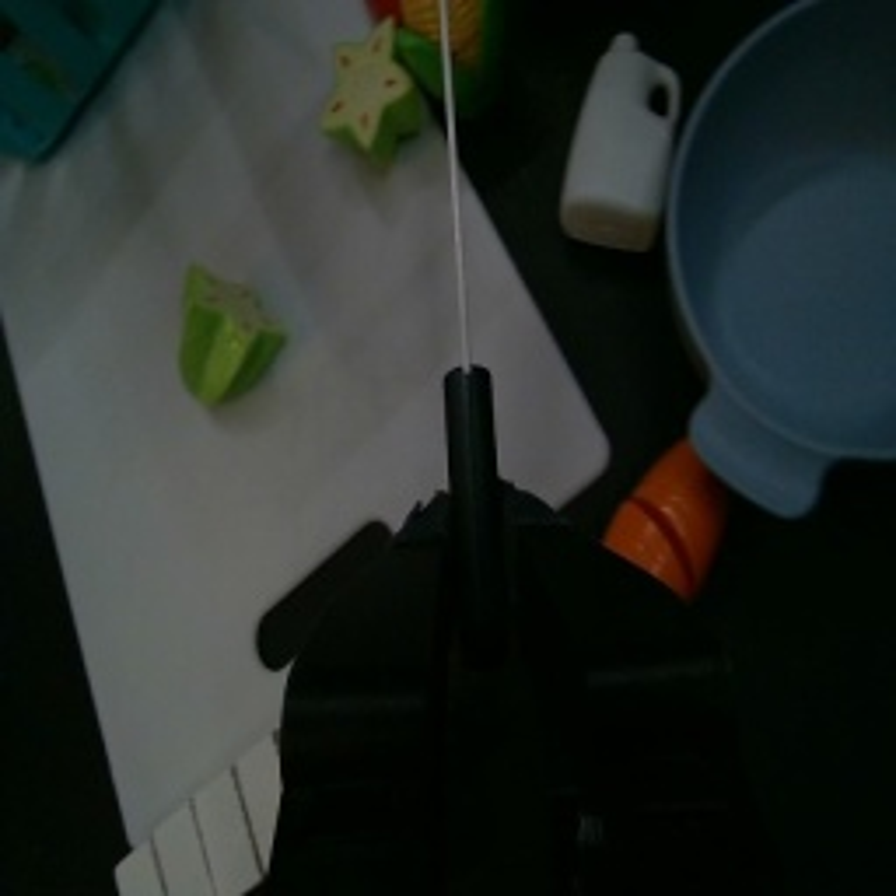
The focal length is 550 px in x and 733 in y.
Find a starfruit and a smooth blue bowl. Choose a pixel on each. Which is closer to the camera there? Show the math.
Starfruit: at (232, 337), depth: about 26.0 cm
Smooth blue bowl: at (824, 267), depth: about 21.6 cm
Comparison: 21.6 < 26.0
Closer to the camera: smooth blue bowl
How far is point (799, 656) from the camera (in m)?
0.203
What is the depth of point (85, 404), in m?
0.327
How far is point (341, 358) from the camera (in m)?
0.277
